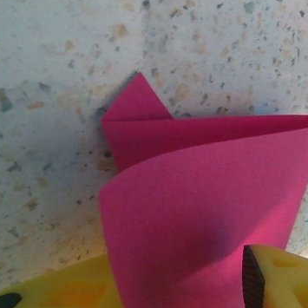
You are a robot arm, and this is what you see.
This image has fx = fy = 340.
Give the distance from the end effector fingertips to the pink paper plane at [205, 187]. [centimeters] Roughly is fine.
Close to 2cm.
